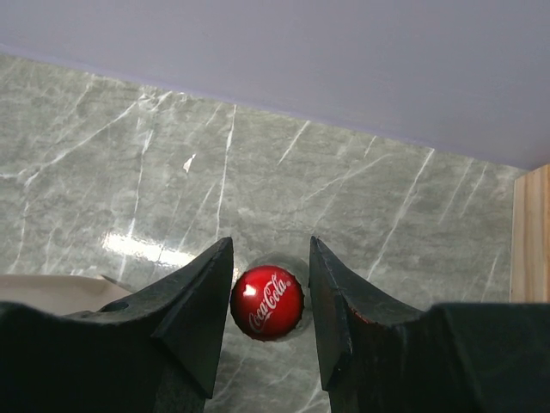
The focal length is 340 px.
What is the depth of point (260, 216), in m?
0.381
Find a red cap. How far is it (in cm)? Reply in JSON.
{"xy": [267, 303], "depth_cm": 12.1}
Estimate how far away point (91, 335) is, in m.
0.045
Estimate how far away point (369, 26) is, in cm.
26.5
